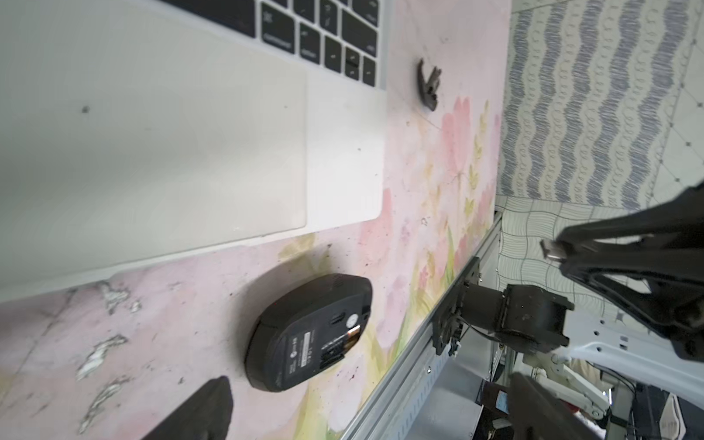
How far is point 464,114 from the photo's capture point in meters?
0.401

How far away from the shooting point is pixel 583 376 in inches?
40.75

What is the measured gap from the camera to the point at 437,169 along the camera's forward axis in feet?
1.170

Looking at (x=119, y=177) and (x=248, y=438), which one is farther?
(x=248, y=438)

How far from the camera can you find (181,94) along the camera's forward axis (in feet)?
0.404

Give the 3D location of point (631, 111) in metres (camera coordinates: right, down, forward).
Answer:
(0.504, -0.183, 0.502)

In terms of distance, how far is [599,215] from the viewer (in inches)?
22.75

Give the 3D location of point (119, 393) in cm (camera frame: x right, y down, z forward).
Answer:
(-9.7, 6.9, 12.8)

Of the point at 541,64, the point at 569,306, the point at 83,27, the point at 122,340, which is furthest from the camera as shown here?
the point at 541,64

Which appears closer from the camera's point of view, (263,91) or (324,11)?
(263,91)

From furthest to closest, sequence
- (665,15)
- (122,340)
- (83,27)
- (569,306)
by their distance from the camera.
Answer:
(665,15)
(569,306)
(122,340)
(83,27)

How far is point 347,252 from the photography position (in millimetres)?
238

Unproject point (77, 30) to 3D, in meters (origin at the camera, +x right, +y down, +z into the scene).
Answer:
(-0.085, -0.055, 0.099)

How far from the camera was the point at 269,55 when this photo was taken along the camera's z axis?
0.151 meters

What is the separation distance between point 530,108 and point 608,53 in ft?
0.465

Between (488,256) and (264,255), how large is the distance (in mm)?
582

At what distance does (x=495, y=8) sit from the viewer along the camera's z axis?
44.0cm

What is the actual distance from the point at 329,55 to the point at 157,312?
15.7 centimetres

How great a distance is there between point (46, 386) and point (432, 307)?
381mm

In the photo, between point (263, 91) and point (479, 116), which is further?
point (479, 116)

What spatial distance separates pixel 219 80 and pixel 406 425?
42.5 cm

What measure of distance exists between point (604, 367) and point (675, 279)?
0.311 meters

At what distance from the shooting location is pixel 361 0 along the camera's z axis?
196 millimetres
